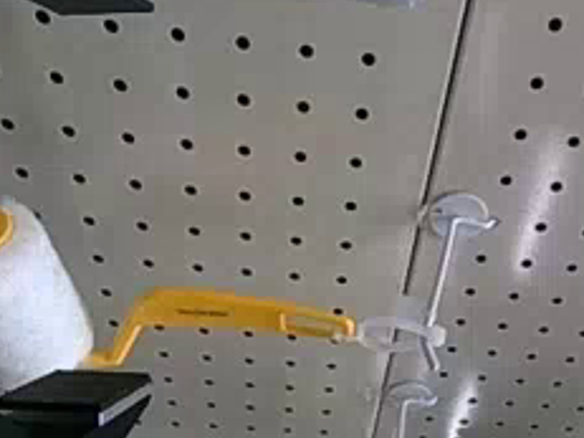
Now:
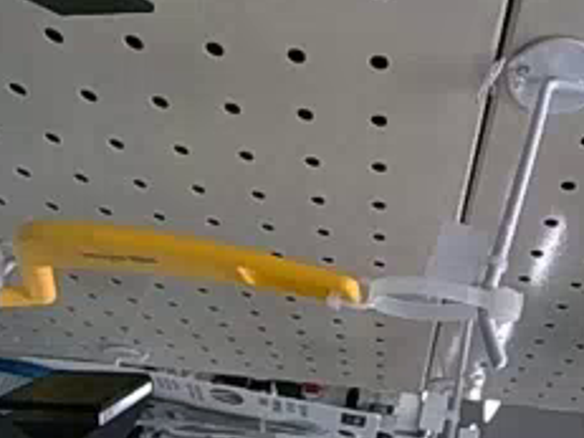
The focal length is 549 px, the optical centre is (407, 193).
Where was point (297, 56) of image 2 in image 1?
[297, 201]
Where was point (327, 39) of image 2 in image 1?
[319, 190]
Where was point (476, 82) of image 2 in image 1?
[409, 219]
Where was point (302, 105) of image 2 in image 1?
[293, 232]
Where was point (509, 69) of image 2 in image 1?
[430, 211]
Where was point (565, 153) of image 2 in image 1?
[466, 267]
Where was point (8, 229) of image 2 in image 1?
hidden
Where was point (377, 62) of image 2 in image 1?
[350, 205]
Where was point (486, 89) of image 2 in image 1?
[416, 224]
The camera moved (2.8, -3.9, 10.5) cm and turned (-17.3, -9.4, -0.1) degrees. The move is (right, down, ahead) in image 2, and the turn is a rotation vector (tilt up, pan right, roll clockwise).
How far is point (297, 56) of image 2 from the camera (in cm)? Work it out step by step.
Same point in image 1: (297, 201)
Lens distortion: small
With the camera's turn undone = (297, 201) rotated by (17.3, 9.4, 0.1) degrees = (387, 32)
Shift in x = 387 - 297 = 90 px
Pixels from centre = 387 - 407 = -20 px
Depth = (focal length * move right - pixels from centre * move ahead) / shift = (549 * 2.8 - (-20) * 10.5) / 90 = (1537.2 - (-210)) / 90 = 1747.2 / 90 = 19.4 cm
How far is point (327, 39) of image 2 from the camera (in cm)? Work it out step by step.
Same point in image 1: (319, 190)
Lens distortion: small
With the camera's turn undone = (319, 190) rotated by (17.3, 9.4, 0.1) degrees = (409, 19)
Shift in x = 409 - 327 = 82 px
Pixels from centre = 409 - 407 = 2 px
Depth = (focal length * move right - pixels from centre * move ahead) / shift = (549 * 2.8 - 2 * 10.5) / 82 = (1537.2 - 21) / 82 = 1516.2 / 82 = 18.5 cm
